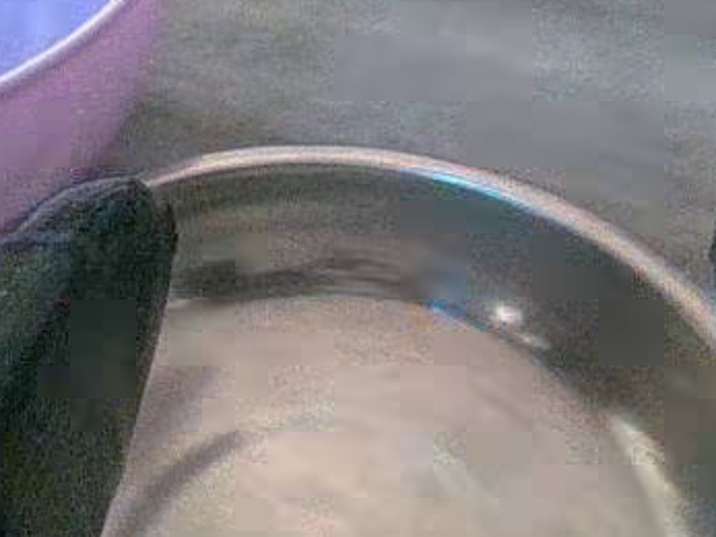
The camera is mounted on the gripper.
> Give me the depth of the steel plate at (421, 490).
14.7 centimeters
> Give me the depth of the surface at (190, 164).
16.8 centimeters
> Give me the depth of the surface at (430, 420).
15.5 centimeters
> Give me the depth of the surface at (242, 25).
25.8 centimeters
> Give me the depth of the surface at (632, 151).
21.8 centimeters
> Give me the depth of the surface at (209, 296).
16.7 centimeters
> Quick one: the surface at (566, 191) nearer the lens than the surface at (424, 25)? Yes or no?
Yes
> How far off is the surface at (632, 151) from the steel plate at (421, 490)?
11.7 centimeters
